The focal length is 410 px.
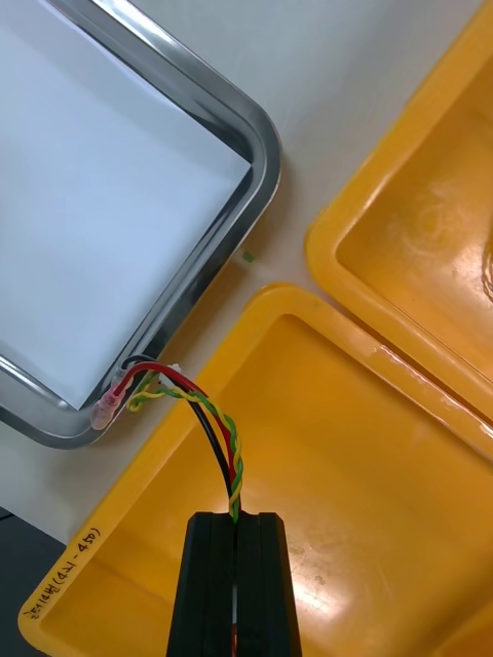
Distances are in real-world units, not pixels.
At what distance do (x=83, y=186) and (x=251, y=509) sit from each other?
10.50 inches

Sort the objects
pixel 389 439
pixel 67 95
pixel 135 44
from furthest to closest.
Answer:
pixel 389 439
pixel 67 95
pixel 135 44

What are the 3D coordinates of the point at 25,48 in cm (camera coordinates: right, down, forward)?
(-12.7, -16.8, 24.0)

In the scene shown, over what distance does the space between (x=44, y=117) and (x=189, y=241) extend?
0.384 feet

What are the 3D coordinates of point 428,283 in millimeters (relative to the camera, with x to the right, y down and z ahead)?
(128, -30, 271)

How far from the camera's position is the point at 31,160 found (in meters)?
0.257

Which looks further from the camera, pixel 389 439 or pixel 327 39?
pixel 389 439

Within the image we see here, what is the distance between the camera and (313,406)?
0.295 metres

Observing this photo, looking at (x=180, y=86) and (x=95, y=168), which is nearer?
(x=180, y=86)

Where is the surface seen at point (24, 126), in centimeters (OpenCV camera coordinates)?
(-13.4, -12.7, 25.2)

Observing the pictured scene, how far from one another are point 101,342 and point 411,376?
203mm

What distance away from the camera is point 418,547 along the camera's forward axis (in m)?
0.325

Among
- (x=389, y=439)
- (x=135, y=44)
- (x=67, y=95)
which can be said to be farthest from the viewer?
(x=389, y=439)

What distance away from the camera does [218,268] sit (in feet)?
0.803

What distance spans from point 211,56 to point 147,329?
0.567 ft

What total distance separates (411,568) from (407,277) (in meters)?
0.242

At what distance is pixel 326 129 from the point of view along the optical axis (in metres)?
0.251

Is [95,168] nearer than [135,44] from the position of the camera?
No

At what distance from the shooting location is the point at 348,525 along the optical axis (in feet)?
1.054

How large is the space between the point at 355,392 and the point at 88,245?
0.694 feet

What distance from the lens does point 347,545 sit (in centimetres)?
32.7

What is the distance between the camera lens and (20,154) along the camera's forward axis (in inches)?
10.08

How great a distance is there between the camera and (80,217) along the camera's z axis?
0.265 m
